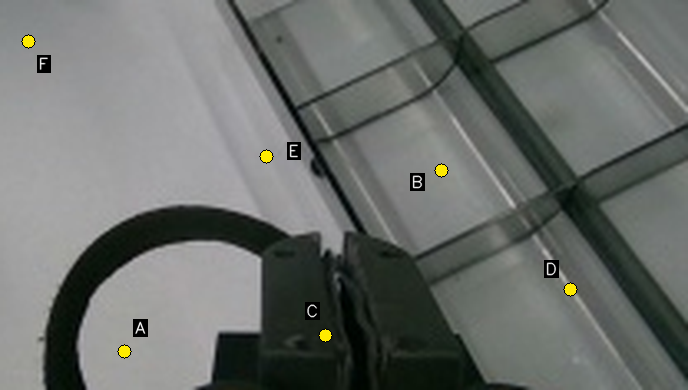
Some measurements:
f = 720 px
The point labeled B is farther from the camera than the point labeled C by 0.16m.
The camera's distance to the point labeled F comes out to 0.27m.
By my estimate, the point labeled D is 0.21m from the camera.
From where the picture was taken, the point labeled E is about 0.24m away.
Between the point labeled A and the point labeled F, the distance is 0.14m.
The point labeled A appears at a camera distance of 0.21m.
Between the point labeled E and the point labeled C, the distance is 0.17m.
